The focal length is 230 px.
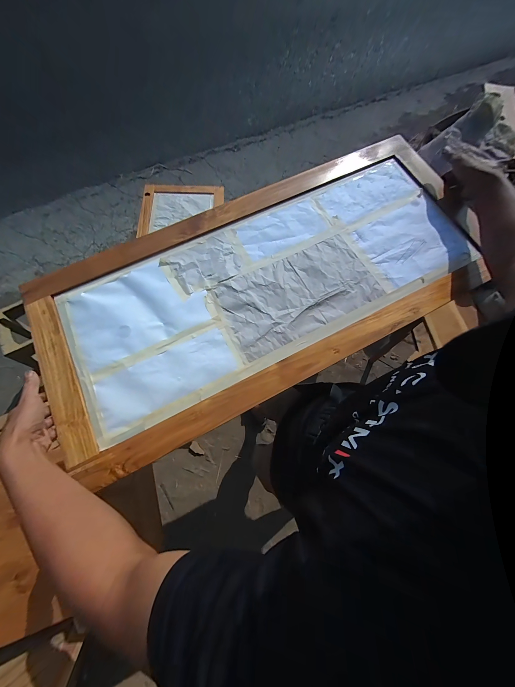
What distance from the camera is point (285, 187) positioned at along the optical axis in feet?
1.922

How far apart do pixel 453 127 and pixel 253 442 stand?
2.114 m

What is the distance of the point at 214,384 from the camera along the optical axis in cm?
46.3

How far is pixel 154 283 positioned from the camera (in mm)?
519

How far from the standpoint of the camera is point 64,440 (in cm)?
42.3

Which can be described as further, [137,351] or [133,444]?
[137,351]

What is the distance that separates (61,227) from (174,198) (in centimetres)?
96.1

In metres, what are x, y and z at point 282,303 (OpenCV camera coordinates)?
(0.056, -0.086, 0.505)

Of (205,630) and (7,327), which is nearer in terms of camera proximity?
(205,630)

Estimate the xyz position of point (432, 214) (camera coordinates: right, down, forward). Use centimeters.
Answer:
(43.1, -31.7, 56.9)

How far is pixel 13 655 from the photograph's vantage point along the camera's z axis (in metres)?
0.686

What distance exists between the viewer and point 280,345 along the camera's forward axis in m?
0.485

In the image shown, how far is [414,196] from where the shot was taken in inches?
22.83

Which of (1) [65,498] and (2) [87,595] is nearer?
(2) [87,595]

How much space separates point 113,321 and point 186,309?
15.3 centimetres

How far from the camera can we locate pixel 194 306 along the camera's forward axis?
0.506 m

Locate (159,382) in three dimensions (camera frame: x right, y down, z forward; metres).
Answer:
(-0.195, 0.076, 0.458)

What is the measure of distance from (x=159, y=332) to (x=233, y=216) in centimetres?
33.5

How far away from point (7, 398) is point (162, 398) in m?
1.574

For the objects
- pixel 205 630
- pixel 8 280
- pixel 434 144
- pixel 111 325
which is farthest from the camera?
pixel 8 280

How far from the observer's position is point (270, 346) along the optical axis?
484 millimetres

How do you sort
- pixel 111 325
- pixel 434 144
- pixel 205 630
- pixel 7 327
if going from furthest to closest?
pixel 434 144 → pixel 7 327 → pixel 111 325 → pixel 205 630

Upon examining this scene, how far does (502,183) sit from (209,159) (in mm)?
2164
